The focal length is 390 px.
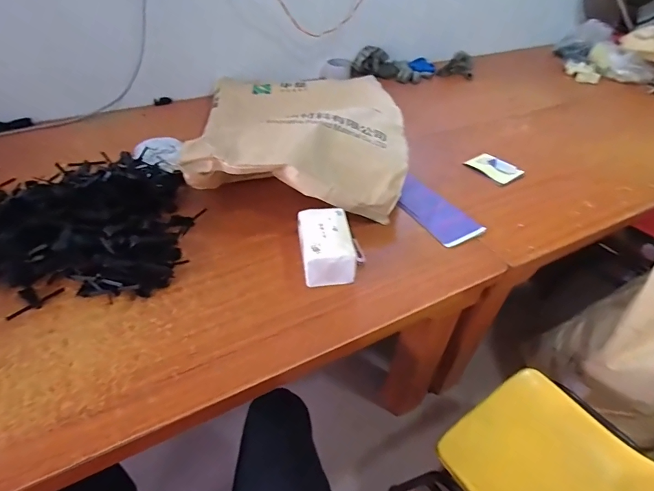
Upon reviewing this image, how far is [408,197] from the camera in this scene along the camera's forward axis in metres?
0.872

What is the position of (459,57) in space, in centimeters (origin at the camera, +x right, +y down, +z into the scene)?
(47.5, -67.2, 140.9)

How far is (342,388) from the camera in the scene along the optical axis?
1.118 meters

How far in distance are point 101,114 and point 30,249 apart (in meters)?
0.593

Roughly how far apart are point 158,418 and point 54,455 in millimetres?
117

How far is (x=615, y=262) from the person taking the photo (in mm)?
1221

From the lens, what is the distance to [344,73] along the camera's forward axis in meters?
1.321

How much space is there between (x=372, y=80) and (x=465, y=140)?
1.117 ft

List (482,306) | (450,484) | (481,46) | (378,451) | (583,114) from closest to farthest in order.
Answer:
1. (450,484)
2. (482,306)
3. (378,451)
4. (583,114)
5. (481,46)

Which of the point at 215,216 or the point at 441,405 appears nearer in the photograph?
the point at 215,216

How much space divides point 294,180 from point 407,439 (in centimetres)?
77.4

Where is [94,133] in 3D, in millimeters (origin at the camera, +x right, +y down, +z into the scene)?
(-628, -303, 1060)

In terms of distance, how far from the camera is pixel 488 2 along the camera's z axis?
4.904 feet

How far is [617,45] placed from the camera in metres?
1.447

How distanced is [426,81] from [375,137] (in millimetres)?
721

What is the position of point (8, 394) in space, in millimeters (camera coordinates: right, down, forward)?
(-424, 197, 522)

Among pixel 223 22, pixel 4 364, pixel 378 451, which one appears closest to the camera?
pixel 4 364

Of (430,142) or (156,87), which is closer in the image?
(430,142)

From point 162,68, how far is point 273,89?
347mm

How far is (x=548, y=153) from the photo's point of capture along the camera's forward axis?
1.060m

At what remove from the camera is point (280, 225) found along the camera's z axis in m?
0.810

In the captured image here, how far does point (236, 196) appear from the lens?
0.860m

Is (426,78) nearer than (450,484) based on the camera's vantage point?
No
